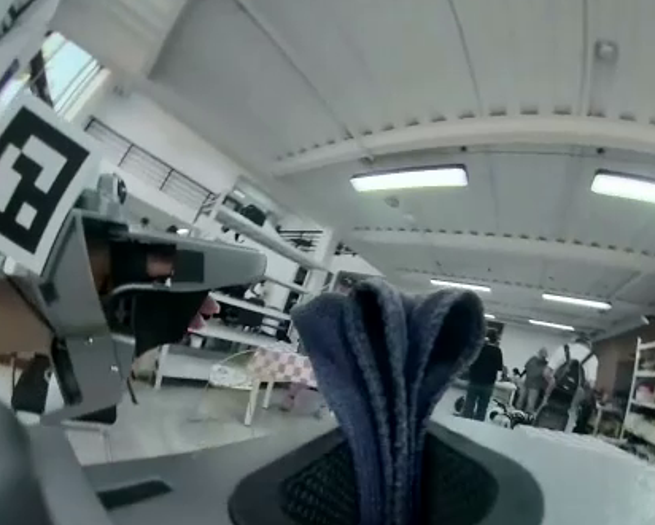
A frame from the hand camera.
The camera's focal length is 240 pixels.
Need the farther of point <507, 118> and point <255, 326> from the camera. point <255, 326>
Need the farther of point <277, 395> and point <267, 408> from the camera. point <277, 395>
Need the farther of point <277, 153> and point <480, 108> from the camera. point <277, 153>
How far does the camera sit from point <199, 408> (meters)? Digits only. 1.93
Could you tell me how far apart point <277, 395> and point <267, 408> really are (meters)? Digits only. 0.47
